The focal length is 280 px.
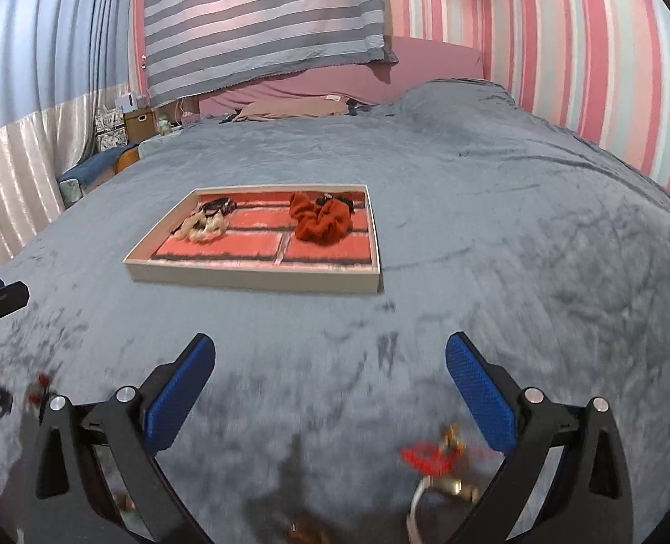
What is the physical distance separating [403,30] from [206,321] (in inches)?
82.44

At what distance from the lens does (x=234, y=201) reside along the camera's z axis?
496mm

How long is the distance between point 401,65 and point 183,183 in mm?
1593

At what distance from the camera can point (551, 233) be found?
328mm

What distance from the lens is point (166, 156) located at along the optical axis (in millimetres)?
881

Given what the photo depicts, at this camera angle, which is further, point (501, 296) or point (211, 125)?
point (211, 125)

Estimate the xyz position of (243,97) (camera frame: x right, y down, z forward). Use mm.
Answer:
(-610, -1162, 1555)

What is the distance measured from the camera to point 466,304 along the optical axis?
0.28 meters

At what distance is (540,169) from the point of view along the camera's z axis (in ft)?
1.40

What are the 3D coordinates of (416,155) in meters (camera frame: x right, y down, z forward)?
(0.239, -0.335, 0.743)

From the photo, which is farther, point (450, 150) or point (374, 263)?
point (450, 150)

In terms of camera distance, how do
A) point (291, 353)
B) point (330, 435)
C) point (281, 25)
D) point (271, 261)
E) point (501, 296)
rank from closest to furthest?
point (330, 435), point (291, 353), point (501, 296), point (271, 261), point (281, 25)

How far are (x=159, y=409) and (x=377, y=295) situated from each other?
0.27 meters

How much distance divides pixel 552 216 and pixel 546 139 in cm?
39.1

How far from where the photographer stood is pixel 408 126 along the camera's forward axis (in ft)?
3.64

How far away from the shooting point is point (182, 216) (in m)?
0.45

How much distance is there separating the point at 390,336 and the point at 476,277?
14.1 centimetres

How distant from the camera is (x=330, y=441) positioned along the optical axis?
0.18 m

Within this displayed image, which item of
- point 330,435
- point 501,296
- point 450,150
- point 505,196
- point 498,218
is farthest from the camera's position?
point 450,150

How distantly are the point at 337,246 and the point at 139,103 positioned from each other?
2335mm

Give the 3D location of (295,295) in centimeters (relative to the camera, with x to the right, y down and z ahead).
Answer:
(-4.4, 2.6, 30.8)

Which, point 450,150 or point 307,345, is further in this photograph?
point 450,150

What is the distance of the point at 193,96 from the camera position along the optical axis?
1.53 m
